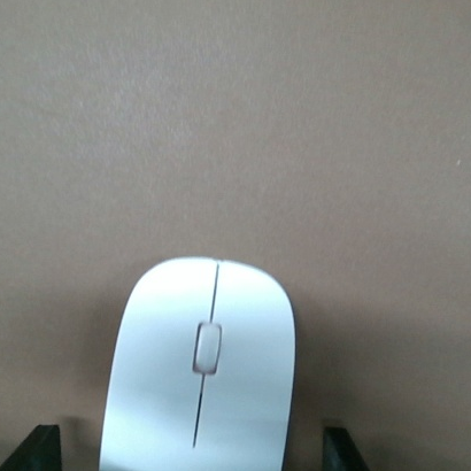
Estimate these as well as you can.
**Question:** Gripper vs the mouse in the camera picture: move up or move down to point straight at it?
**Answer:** up

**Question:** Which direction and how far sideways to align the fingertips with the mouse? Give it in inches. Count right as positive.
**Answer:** 0.1

